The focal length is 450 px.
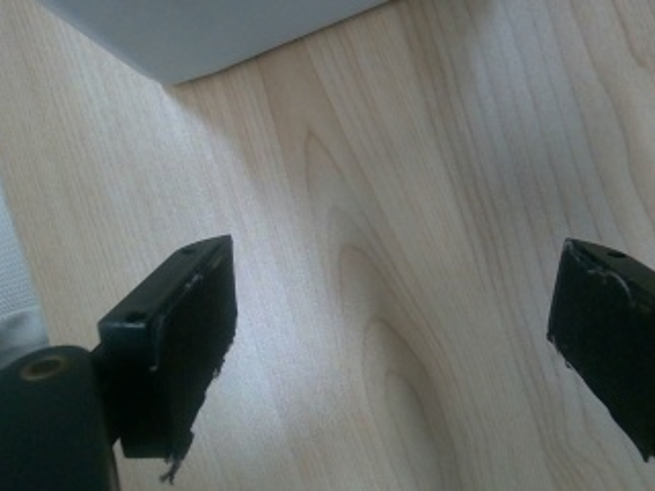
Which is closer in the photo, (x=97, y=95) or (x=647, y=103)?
(x=647, y=103)

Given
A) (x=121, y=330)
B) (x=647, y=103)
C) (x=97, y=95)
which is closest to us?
(x=121, y=330)

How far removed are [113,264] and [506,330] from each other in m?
0.157

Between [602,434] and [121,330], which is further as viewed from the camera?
[602,434]

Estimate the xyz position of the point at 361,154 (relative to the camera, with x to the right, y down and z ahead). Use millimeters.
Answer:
(13, -35, 173)

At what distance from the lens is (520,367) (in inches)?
6.56

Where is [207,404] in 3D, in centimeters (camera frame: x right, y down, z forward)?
(-4.7, 6.3, 17.9)

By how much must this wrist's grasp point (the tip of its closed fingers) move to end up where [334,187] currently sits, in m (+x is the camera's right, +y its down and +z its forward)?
(-0.011, -0.029, 0.062)

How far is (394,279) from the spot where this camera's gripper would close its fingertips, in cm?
6.1

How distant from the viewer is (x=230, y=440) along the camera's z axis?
0.178 meters

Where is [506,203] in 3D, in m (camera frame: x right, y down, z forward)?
(0.069, -0.016, 0.167)

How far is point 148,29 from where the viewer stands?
0.132 m

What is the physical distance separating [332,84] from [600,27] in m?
0.105

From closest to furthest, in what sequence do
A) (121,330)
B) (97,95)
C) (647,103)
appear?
(121,330) < (647,103) < (97,95)

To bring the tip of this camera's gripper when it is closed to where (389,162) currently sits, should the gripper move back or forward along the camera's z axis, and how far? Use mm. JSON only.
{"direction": "forward", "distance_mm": 60}

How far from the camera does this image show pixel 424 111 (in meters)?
0.171

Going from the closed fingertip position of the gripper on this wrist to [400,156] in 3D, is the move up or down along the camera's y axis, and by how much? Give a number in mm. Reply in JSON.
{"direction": "up", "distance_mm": 41}

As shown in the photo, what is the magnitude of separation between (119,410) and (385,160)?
0.427 ft

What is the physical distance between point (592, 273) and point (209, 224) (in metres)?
0.137

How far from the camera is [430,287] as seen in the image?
0.558ft

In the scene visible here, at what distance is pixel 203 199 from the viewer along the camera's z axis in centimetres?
17.9

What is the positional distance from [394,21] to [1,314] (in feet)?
0.866

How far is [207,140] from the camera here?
179mm

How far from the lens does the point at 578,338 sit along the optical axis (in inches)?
3.48

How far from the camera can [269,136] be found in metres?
0.177

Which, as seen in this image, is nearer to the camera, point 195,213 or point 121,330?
point 121,330

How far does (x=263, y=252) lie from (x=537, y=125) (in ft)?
0.384
